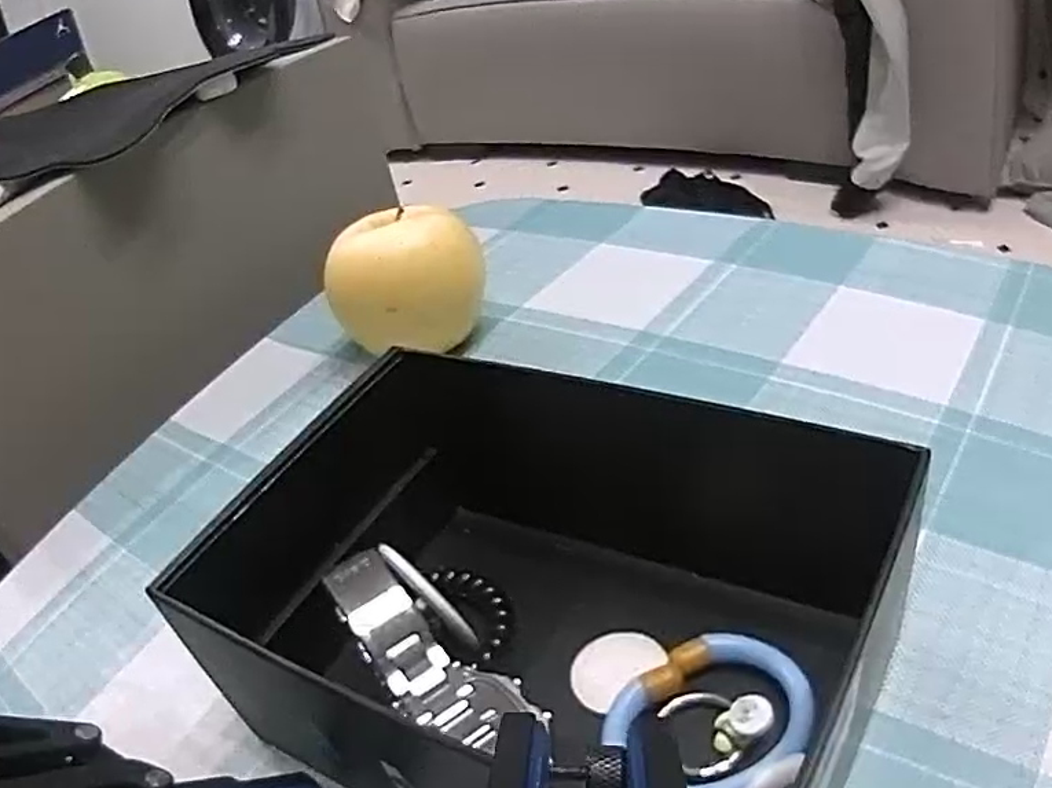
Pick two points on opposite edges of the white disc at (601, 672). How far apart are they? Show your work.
Real span ~ 2.9 cm
Edges: (575, 695), (646, 634)
Span in the image = sqrt((646 - 575)**2 + (695 - 634)**2) = 94 px
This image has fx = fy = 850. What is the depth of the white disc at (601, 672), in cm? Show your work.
Depth = focal length * real span / span in the image = 850 * 2.9 / 94 = 26.2 cm
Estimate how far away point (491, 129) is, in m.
1.552
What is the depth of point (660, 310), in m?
0.404
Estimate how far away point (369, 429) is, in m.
0.267
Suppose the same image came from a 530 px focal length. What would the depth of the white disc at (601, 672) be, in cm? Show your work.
Depth = focal length * real span / span in the image = 530 * 2.9 / 94 = 16.4 cm
